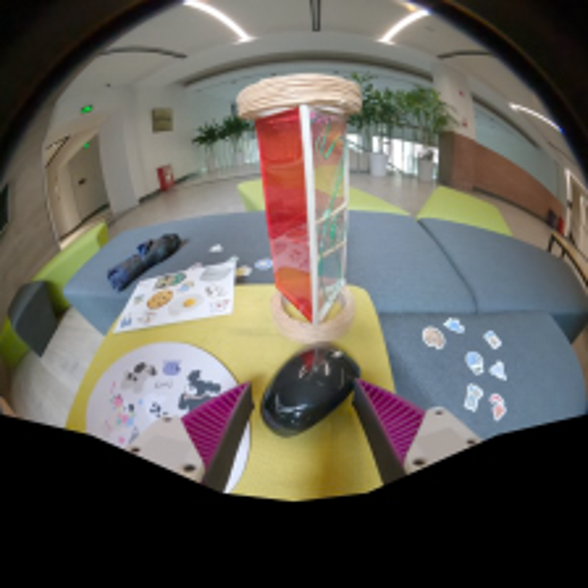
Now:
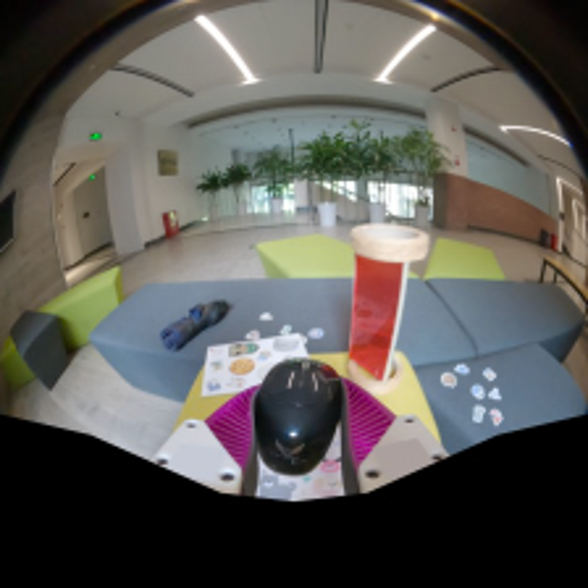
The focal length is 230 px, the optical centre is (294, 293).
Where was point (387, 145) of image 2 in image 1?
[389, 98]
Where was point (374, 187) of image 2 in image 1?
[377, 140]
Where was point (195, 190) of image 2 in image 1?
[192, 143]
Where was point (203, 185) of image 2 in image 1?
[200, 137]
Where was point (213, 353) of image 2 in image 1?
[141, 287]
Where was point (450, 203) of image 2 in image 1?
[456, 162]
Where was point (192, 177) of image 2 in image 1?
[189, 130]
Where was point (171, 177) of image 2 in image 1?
[167, 133]
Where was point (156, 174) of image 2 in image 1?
[150, 132]
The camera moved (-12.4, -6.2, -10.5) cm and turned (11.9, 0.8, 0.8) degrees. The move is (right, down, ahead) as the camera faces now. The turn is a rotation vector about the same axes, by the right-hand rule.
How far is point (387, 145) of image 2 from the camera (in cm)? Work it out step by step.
Match in image 1: (389, 98)
Lens distortion: too large to triangulate
Depth ≈ 314.4 cm
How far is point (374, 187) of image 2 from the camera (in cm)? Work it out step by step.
Match in image 1: (377, 140)
Lens distortion: too large to triangulate
Depth ≈ 430.2 cm
